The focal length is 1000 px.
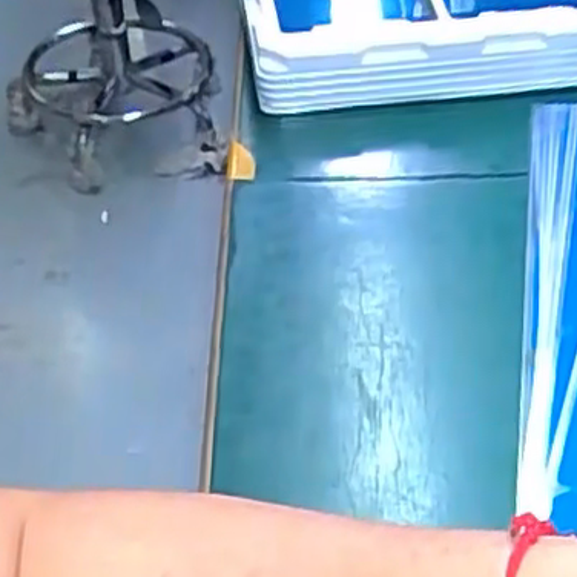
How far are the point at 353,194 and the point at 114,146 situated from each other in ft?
3.981

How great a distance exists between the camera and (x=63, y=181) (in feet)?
5.709

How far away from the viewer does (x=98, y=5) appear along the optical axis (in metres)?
1.712

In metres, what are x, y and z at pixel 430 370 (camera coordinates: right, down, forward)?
(0.062, 0.036, 0.436)

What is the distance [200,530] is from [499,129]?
339 mm

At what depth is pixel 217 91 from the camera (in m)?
1.820

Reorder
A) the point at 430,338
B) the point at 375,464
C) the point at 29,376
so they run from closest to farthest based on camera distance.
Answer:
the point at 375,464, the point at 430,338, the point at 29,376

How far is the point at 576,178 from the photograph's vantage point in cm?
50.9

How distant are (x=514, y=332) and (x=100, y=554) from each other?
0.209m

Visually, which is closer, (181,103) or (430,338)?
(430,338)

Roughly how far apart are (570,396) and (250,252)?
0.167 metres

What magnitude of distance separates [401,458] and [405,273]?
0.336ft

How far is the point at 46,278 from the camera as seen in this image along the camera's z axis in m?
1.565

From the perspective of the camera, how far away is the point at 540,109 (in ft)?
1.863

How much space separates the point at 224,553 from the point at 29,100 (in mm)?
1559

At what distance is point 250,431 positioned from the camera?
0.422 metres

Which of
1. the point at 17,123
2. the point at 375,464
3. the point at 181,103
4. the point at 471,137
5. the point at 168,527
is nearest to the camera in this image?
the point at 168,527

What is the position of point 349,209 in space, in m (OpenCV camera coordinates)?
(0.031, -0.041, 0.514)

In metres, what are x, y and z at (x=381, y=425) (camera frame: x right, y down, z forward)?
(0.039, 0.057, 0.416)

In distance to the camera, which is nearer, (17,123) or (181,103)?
(181,103)

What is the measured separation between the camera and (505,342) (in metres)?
0.434

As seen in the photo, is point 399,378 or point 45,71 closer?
point 399,378

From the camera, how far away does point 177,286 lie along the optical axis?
61.50 inches
